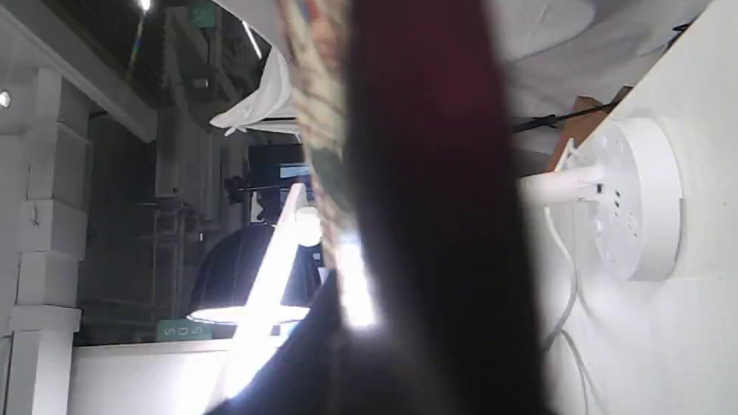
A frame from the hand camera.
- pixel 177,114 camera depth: 577.6 cm
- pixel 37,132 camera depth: 436.0 cm
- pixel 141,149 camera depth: 539.2 cm
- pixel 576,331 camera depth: 85.5 cm
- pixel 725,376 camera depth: 48.3 cm
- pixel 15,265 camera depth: 402.2 cm
